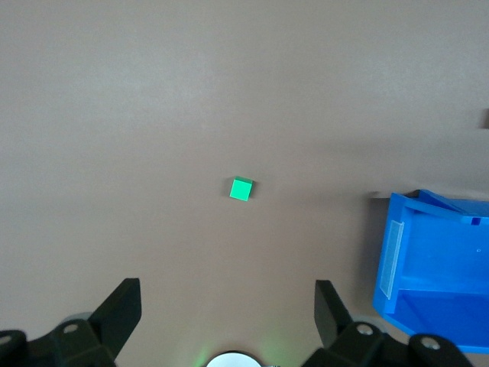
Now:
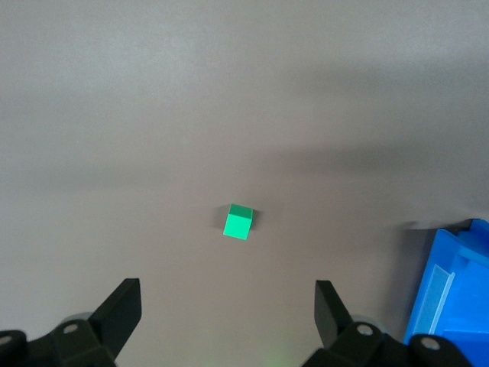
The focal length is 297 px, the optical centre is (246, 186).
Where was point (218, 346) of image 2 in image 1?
[220, 308]
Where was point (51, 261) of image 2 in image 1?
[88, 226]
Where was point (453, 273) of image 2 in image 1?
[403, 222]
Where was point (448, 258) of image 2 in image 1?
[399, 211]
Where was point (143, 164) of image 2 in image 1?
[171, 143]
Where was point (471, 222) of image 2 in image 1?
[418, 192]
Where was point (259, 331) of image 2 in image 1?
[256, 292]
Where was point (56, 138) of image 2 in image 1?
[108, 123]
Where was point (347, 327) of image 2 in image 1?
on the gripper
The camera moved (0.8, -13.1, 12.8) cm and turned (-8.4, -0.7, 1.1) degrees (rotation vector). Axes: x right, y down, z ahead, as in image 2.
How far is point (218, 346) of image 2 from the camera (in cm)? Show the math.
In image 1: (220, 308)
Lens distortion: small
With the camera's turn undone = (220, 308) rotated by (8.4, 0.7, -1.1) degrees = (227, 260)
Disparity in y = 260 - 346 = -86 px
Pixels from centre = 260 - 186 = 74 px
Depth = (focal length * move down - pixels from centre * move ahead) / disparity = (297 * (-13.1) - 74 * 12.8) / (-86) = (-3890.7 - 947.2) / (-86) = -4837.9 / (-86) = 56.3 cm
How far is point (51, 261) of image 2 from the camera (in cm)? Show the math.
In image 1: (88, 226)
Lens distortion: small
With the camera's turn undone = (88, 226) rotated by (8.4, 0.7, -1.1) degrees = (94, 185)
Disparity in y = 185 - 261 = -76 px
Pixels from centre = 185 - 186 = -1 px
Depth = (focal length * move down - pixels from centre * move ahead) / disparity = (297 * (-13.1) - (-1) * 12.8) / (-76) = (-3890.7 - (-12.8)) / (-76) = -3877.9 / (-76) = 51.0 cm
